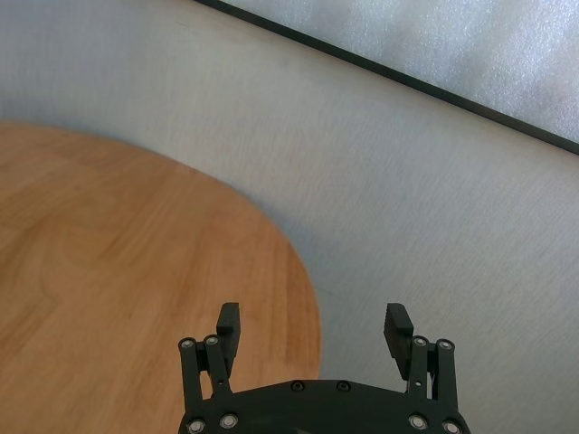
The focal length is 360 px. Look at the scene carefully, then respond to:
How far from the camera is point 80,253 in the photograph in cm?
34.8

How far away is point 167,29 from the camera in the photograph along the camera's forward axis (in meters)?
0.514

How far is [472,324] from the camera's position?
57.7cm

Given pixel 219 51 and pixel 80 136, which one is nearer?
pixel 219 51

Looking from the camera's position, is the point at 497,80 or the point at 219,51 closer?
the point at 497,80

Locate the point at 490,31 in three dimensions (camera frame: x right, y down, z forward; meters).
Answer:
(0.230, -0.215, 0.404)

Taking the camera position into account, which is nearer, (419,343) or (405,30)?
(419,343)

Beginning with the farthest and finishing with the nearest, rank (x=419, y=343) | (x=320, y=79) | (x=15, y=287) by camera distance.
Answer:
(x=320, y=79) → (x=15, y=287) → (x=419, y=343)

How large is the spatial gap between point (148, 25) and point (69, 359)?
469mm

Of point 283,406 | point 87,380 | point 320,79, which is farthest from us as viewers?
point 320,79

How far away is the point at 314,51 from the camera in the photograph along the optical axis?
476 millimetres

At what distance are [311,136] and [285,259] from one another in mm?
190

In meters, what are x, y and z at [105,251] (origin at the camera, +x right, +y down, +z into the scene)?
(-0.188, 0.034, 0.362)

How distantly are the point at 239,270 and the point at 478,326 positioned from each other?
0.418 metres

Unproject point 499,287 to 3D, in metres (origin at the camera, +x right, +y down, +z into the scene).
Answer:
(0.321, 0.105, 0.540)

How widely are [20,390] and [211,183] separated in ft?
1.251

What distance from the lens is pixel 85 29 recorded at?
0.545 metres

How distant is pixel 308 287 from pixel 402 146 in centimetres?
23.7

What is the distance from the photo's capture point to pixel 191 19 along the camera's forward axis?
50.0 centimetres

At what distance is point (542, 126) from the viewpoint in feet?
1.407

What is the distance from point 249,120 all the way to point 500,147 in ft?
1.148

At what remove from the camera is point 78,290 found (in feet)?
1.017

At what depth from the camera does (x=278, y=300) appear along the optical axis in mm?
385
